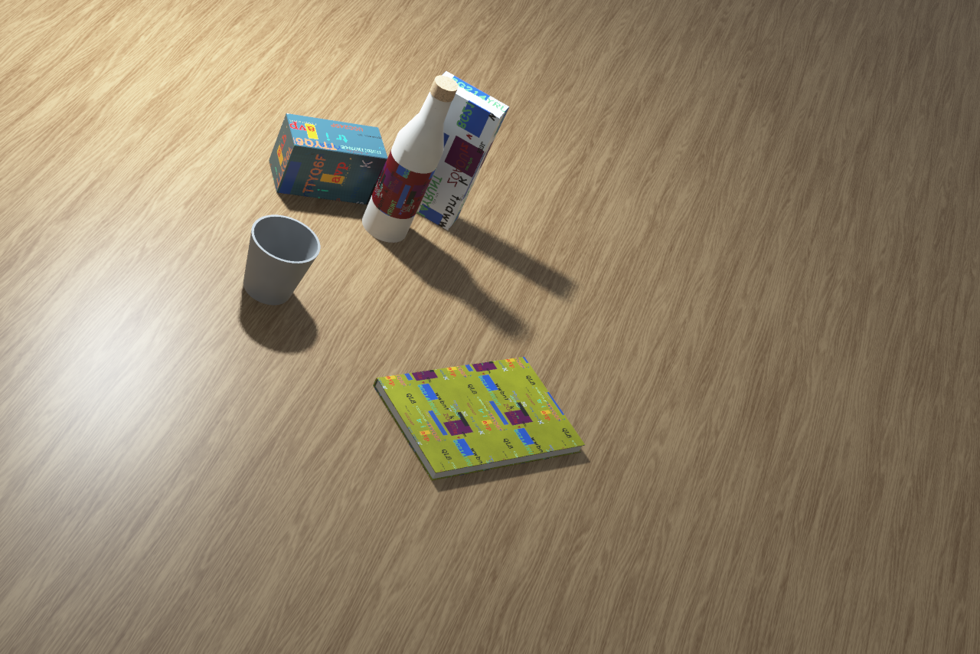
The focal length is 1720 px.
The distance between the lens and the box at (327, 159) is two hundred fifteen centimetres.
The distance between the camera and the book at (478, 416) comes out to one hundred ninety-eight centimetres.
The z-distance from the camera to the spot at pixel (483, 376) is two hundred three centimetres.
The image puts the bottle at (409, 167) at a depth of two hundred ten centimetres.
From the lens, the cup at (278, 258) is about one hundred ninety-five centimetres away.
